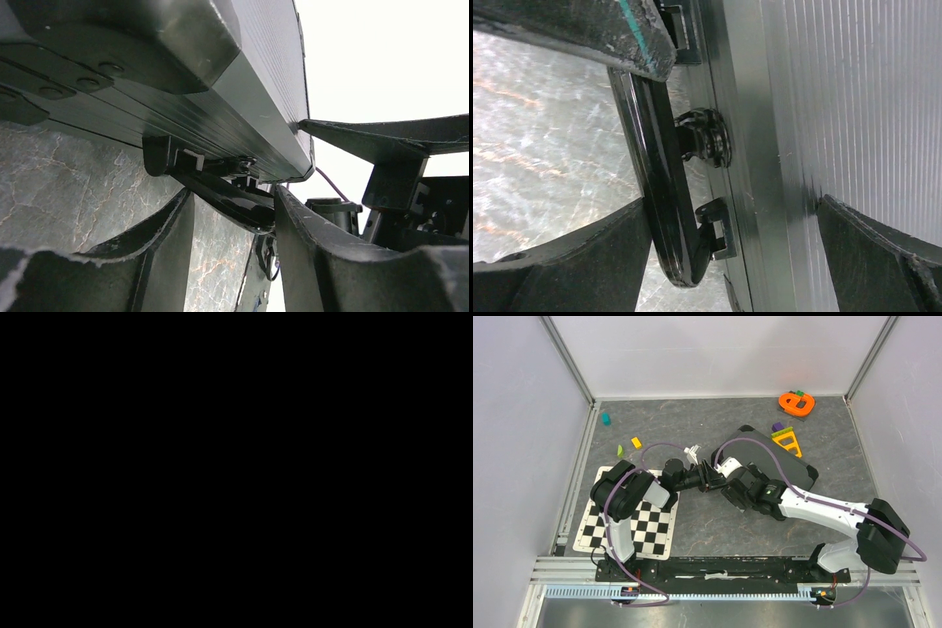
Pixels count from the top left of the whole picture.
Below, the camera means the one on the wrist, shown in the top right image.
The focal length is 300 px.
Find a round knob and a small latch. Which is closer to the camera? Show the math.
Round knob: pixel (707, 138), depth ≈ 14.0 cm
Small latch: pixel (717, 232), depth ≈ 17.0 cm
Compare the depths: 14.0 < 17.0
Answer: round knob
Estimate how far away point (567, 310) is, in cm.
7.4
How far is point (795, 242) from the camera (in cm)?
14.7
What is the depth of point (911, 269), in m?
0.070
